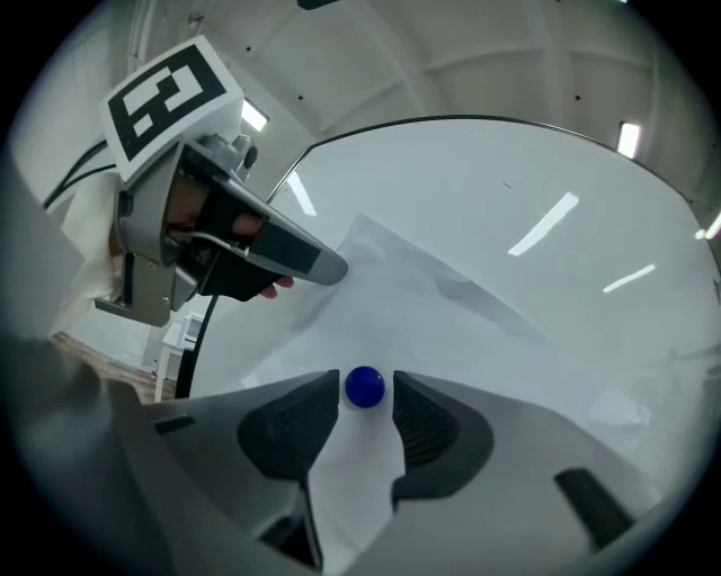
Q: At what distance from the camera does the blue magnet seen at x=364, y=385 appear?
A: 11.1 cm.
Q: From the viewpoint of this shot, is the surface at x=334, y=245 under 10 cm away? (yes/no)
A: No.
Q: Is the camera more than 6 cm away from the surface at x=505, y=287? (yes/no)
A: Yes.
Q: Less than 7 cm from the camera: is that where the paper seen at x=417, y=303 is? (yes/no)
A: No.
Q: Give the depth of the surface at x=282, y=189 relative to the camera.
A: 32.5 cm.
